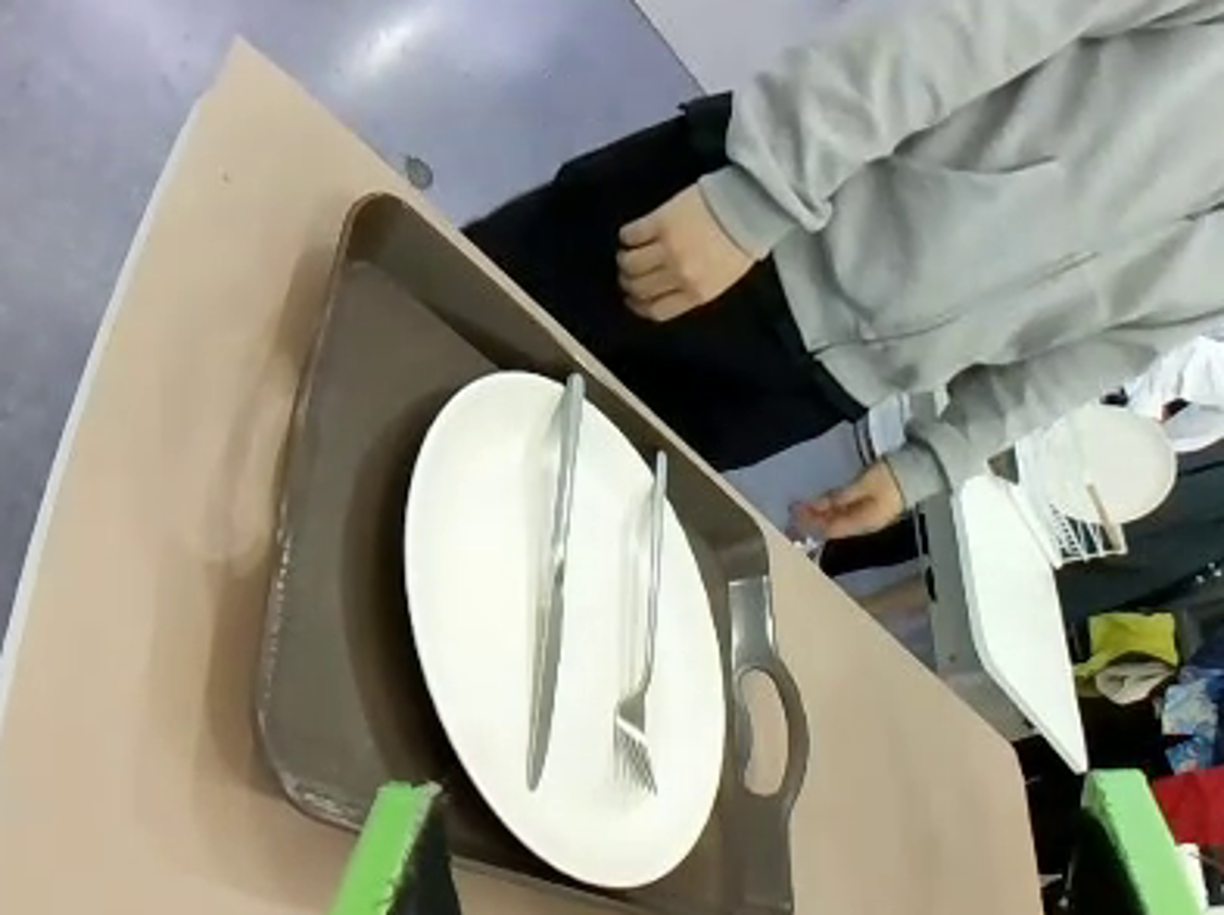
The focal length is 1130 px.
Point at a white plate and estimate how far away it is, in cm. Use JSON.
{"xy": [484, 477], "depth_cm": 51.2}
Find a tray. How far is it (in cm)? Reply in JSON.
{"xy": [422, 322], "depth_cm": 52.6}
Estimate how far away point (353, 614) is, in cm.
43.2
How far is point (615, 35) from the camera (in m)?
2.988
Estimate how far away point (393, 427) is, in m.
0.487
